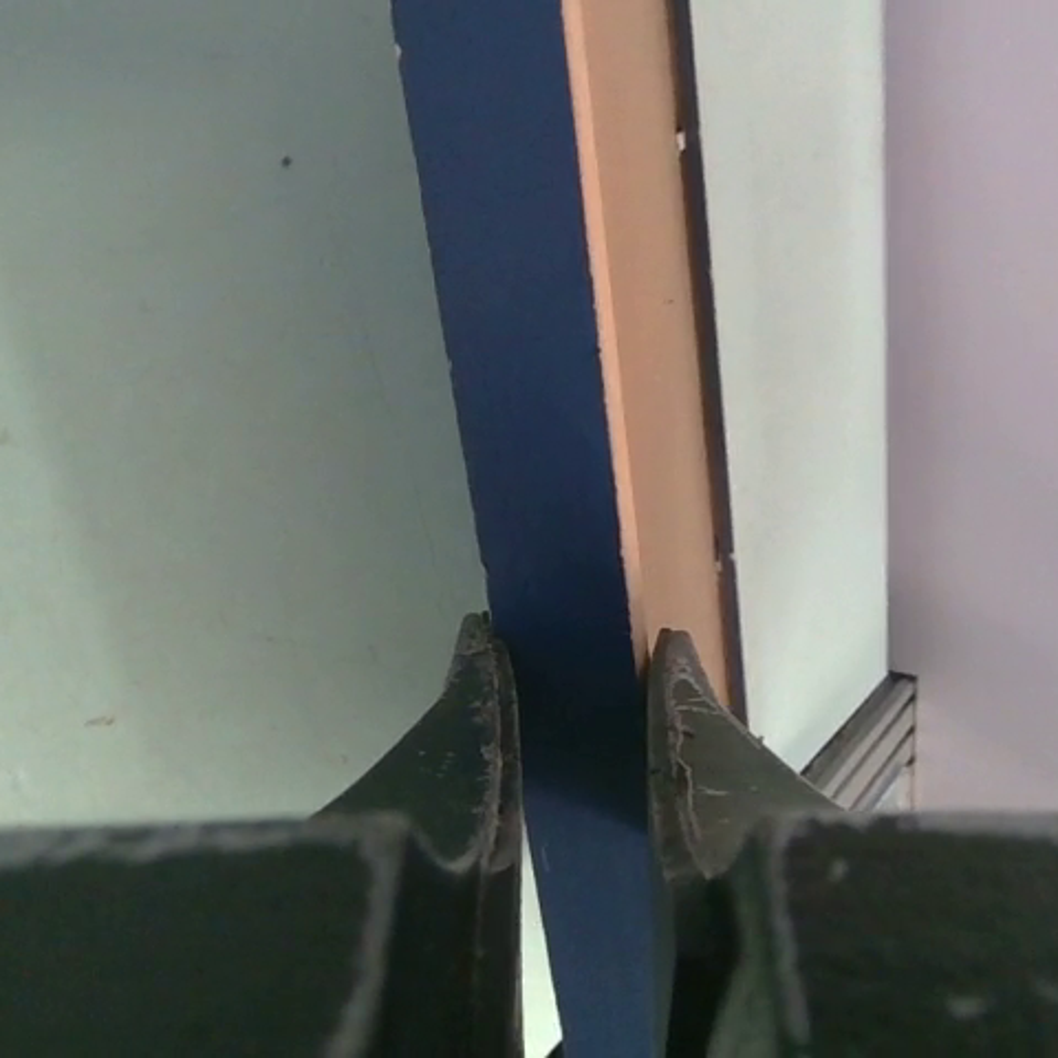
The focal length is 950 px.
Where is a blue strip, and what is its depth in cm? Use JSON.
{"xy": [479, 49], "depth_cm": 10.4}
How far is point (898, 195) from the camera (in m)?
0.671
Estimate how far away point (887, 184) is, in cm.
67.4
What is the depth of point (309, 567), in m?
0.288
